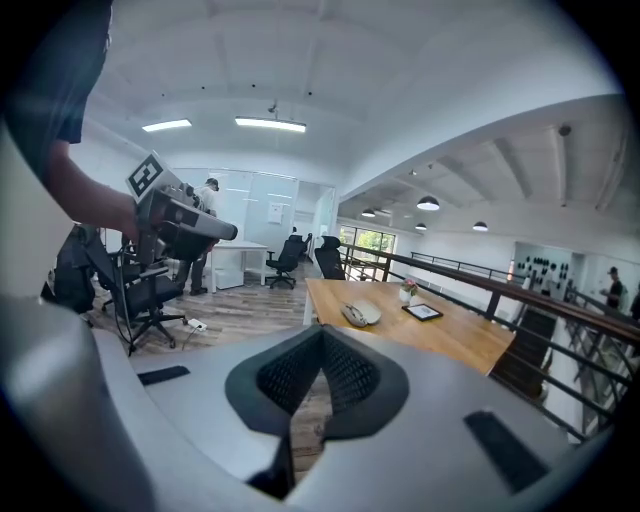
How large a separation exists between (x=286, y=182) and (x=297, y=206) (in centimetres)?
66.3

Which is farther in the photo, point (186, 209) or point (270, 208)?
point (270, 208)

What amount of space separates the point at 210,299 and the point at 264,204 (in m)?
2.314

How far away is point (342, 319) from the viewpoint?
604 mm

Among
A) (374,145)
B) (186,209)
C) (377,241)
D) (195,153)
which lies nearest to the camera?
(186,209)

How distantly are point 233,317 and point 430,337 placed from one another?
192.4 cm

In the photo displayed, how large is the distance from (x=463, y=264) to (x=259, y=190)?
6914mm

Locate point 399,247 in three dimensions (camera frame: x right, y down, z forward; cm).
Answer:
(367.3, -27.9, 680.1)

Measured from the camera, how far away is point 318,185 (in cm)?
371.9

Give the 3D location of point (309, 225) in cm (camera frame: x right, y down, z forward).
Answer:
(-35.3, -74.2, 398.0)

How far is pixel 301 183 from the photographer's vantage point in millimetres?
3606

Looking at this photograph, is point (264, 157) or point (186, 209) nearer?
point (186, 209)

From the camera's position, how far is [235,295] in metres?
2.158

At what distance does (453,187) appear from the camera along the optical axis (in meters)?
3.845

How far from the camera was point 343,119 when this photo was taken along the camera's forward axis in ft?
8.083

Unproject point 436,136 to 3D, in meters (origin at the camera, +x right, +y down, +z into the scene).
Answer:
(1.121, -1.154, 1.056)

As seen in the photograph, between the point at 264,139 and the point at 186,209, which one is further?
the point at 264,139

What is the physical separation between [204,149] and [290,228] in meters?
2.962

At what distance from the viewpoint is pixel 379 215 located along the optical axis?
238.38 inches

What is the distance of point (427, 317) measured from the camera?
0.649m

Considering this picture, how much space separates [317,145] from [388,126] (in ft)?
6.448

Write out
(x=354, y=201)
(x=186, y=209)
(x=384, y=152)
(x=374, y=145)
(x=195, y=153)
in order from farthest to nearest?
(x=354, y=201) → (x=195, y=153) → (x=374, y=145) → (x=384, y=152) → (x=186, y=209)

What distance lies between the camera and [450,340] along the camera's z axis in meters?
0.465
